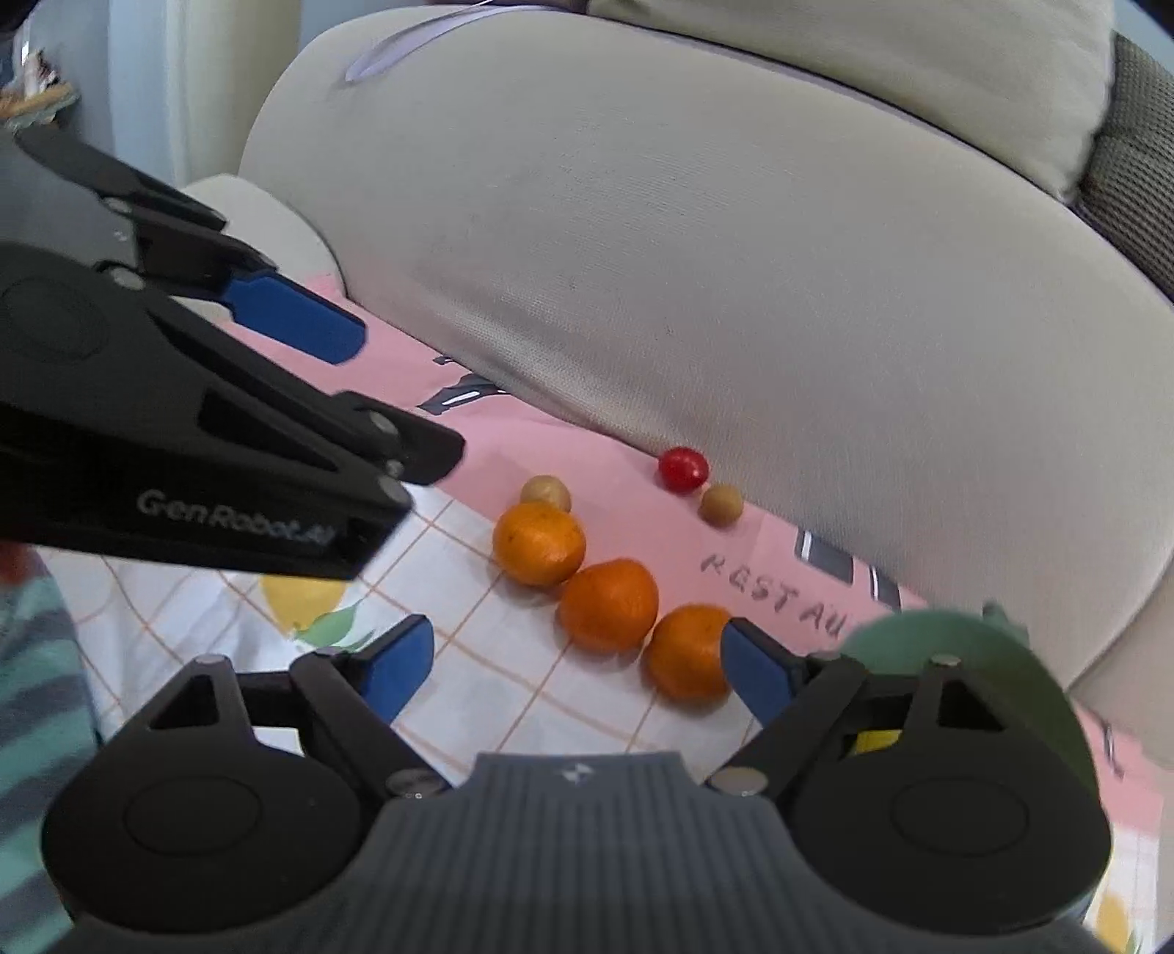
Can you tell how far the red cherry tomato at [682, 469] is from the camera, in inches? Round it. I'd estimate 13 inches.
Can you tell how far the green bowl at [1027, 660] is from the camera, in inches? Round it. I'd estimate 7 inches.
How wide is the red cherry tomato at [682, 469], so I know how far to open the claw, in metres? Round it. I'd say 0.03 metres.
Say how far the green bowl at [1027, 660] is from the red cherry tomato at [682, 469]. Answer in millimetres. Roughly 229 millimetres in a straight line.
